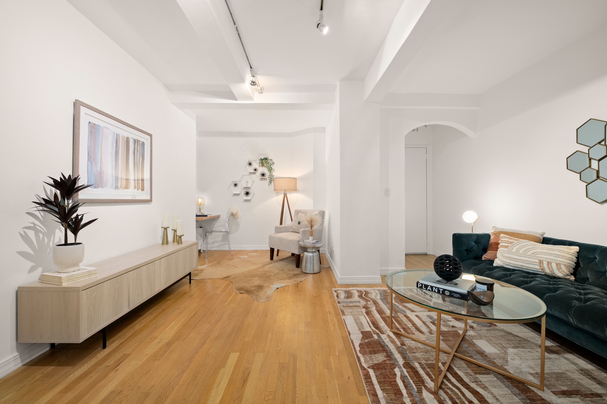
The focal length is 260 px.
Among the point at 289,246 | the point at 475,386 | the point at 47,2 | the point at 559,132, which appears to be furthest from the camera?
the point at 289,246

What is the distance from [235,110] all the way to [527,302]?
4.36m

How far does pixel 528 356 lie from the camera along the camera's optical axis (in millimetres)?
1835

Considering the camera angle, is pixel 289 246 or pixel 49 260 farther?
pixel 289 246

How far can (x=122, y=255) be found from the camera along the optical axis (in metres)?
2.67

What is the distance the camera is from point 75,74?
2180 mm

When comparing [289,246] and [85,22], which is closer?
[85,22]

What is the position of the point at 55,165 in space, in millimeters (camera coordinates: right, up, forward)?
(-1874, 278, 2000)

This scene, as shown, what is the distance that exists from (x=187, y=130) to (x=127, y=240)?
2171 millimetres

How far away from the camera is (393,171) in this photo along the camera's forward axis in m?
3.95

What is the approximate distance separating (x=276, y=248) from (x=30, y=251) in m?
3.31

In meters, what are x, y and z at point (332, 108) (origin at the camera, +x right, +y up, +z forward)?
(0.45, 1.45, 4.07)

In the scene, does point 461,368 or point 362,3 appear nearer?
point 461,368

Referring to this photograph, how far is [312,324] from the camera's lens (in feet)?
7.75

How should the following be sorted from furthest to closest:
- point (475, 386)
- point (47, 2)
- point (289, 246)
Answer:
1. point (289, 246)
2. point (47, 2)
3. point (475, 386)

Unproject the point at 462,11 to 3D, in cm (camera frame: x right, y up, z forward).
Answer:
(132, 157, 219)

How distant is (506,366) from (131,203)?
354 centimetres

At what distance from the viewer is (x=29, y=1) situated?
1794mm

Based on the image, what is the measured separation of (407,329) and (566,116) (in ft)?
8.86

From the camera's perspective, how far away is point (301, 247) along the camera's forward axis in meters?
4.34

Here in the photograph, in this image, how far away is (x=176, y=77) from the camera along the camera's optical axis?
3.42 meters

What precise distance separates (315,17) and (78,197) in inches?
99.5

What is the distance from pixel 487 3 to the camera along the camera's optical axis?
6.93 feet
